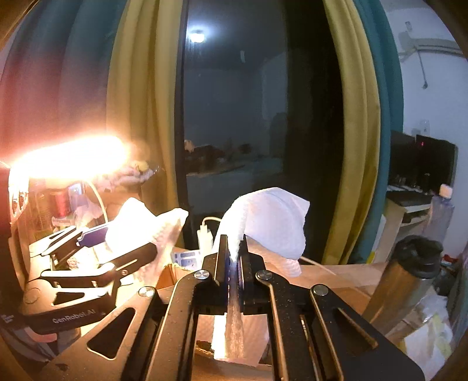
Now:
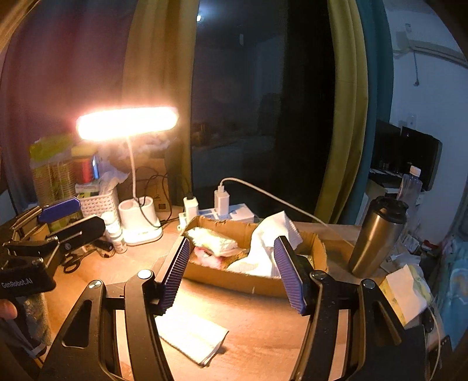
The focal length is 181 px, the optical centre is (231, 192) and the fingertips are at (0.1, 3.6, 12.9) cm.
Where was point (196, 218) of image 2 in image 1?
[169, 266]
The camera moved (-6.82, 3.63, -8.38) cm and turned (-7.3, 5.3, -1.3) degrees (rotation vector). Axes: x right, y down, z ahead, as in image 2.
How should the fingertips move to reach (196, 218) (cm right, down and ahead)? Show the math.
In image 1: (169, 266)
Lens distortion: too large to triangulate
Depth by eye ≈ 38.1 cm
Right of the camera ≈ -7.4 cm
Down from the camera ≈ 5.7 cm
From the fingertips = (right, down, depth) - fingertips = (-7.4, 5.7, 38.1) - (0.1, 3.6, 12.9) = (-7.5, 2.1, 25.2) cm
Between the fingers? no
